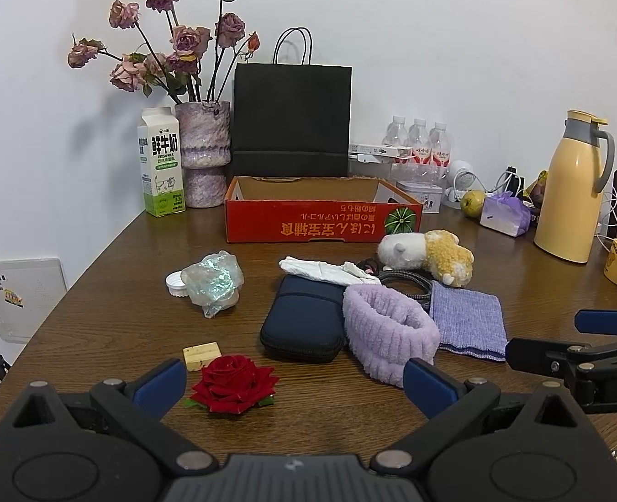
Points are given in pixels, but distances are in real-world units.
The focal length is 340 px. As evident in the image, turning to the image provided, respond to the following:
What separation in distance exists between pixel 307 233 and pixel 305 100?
324 mm

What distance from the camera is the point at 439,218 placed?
74.9cm

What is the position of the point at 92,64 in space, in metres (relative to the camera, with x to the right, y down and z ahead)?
(-0.544, -0.494, 0.650)

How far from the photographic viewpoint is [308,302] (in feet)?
1.054

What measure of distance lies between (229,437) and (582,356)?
0.216 metres

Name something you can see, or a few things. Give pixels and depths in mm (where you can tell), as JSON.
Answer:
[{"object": "black paper bag", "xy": [292, 123], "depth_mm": 694}, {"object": "open red cardboard box", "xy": [322, 215], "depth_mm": 532}, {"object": "small wooden block", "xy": [202, 355]}, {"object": "fluffy lilac band", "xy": [388, 329]}, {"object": "brown wooden table", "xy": [87, 301], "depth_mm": 349}, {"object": "milk carton", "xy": [161, 169], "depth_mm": 640}]

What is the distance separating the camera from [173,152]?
64.9 centimetres

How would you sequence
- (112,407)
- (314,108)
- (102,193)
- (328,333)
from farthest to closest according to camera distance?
(102,193) → (314,108) → (328,333) → (112,407)

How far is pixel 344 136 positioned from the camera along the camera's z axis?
71.2 cm

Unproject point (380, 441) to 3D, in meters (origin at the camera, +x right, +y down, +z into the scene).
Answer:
(0.051, 0.130, 0.205)

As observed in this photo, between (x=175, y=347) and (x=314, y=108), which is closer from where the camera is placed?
(x=175, y=347)

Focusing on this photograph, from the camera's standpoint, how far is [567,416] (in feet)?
0.212

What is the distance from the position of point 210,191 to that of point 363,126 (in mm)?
412

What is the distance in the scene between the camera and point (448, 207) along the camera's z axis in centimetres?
86.4

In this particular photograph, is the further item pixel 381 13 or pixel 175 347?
pixel 381 13

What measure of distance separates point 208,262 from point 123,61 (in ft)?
1.519

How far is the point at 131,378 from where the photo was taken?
0.244 m

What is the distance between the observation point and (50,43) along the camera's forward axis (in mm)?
591
